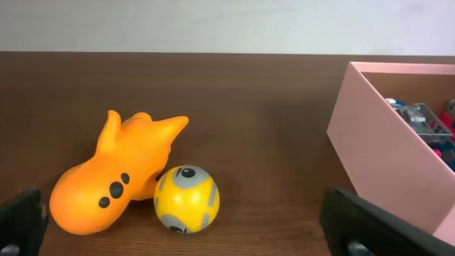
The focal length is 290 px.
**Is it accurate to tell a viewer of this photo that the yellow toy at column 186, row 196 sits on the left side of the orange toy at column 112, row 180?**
no

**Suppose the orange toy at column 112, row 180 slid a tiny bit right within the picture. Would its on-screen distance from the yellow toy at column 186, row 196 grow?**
no

